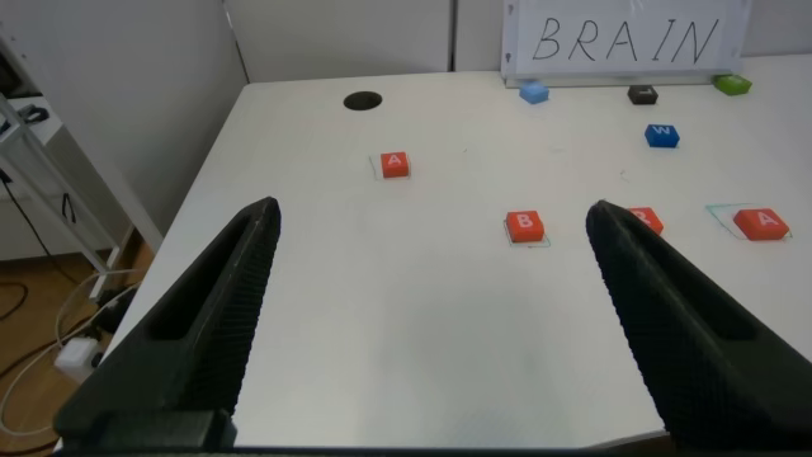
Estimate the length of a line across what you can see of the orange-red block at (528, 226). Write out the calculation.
Actual size: about 3.4 cm
Edges: (508, 226), (543, 226)
Apparent size = 543 - 508 = 35 px
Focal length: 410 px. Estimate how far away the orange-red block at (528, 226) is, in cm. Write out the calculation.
Depth = focal length * actual size / apparent size = 410 * 3.4 / 35 = 39.8 cm
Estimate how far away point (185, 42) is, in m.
0.60
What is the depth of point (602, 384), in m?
0.30
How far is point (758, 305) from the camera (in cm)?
34.6
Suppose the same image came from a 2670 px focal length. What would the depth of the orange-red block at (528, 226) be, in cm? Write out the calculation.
Depth = focal length * actual size / apparent size = 2670 * 3.4 / 35 = 259.4 cm
